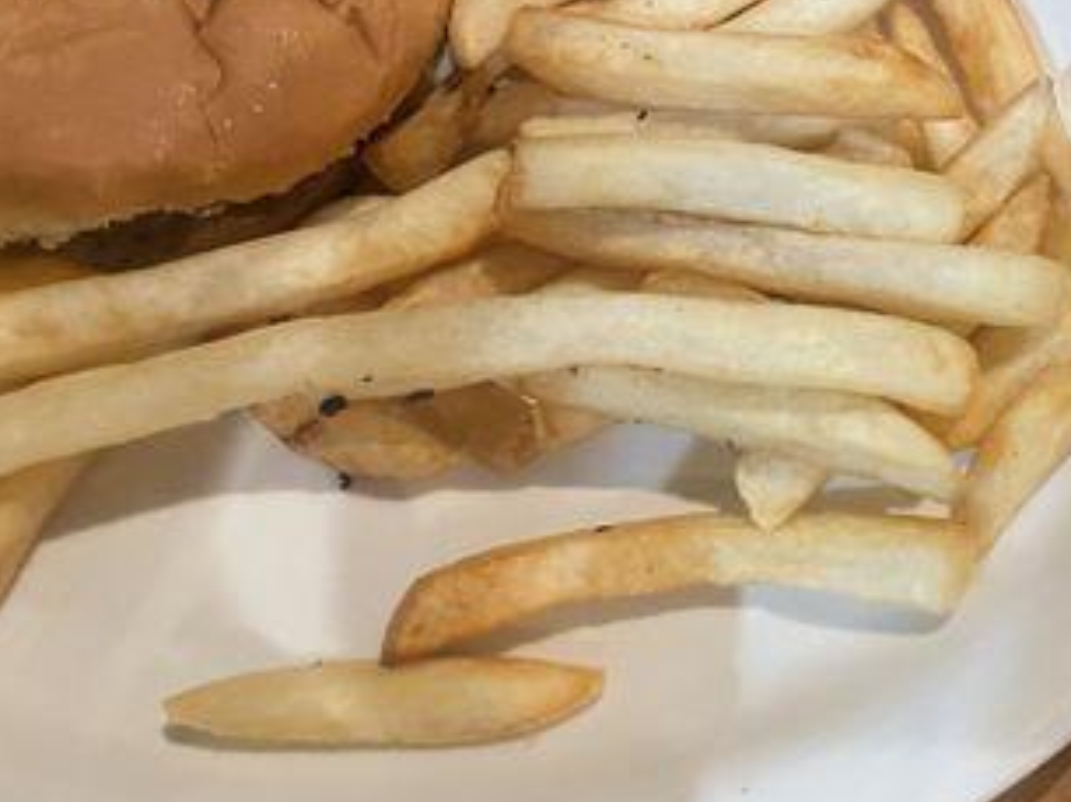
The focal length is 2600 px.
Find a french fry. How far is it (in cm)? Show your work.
Position in the image: (680, 565)
Opposite edges: (393, 614), (967, 544)
Apparent size = √((967 − 393)² + (614 − 544)²) = 578 px
Real size ≈ 8.4 cm
Distance from the camera = focal length × real size ÷ apparent size = 2600 × 8.4 ÷ 578 = 37.8 cm
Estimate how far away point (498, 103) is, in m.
0.411
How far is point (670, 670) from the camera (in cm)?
39.0
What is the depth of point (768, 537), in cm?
37.8
